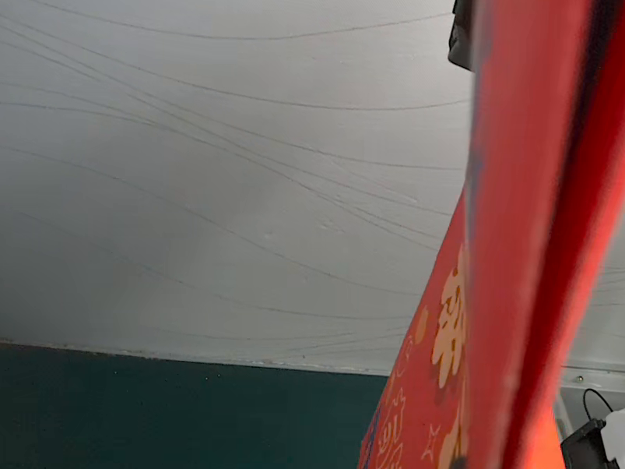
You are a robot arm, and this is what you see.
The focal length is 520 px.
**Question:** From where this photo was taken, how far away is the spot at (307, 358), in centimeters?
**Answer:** Roughly 80.5 cm

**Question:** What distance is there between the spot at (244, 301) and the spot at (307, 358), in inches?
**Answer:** Roughly 4.7 in

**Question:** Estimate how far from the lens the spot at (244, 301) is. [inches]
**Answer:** Roughly 30.7 in

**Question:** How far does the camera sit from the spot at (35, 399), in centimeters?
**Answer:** Roughly 71.1 cm

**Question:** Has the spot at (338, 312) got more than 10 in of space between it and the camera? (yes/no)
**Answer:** Yes

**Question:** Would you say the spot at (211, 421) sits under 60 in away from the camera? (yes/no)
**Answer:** Yes

